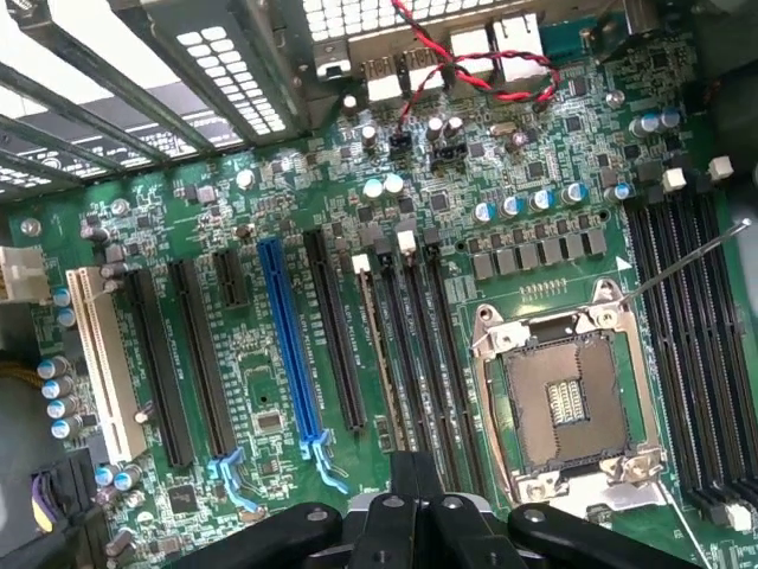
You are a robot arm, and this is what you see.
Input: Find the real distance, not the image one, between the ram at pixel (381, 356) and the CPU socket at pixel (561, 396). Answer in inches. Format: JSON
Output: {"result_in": 3.4}
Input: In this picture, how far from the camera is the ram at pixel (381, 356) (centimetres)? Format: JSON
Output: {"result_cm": 21.1}
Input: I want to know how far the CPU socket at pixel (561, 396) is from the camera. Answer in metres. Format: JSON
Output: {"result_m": 0.215}
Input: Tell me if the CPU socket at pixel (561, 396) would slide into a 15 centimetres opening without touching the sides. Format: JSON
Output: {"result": true}
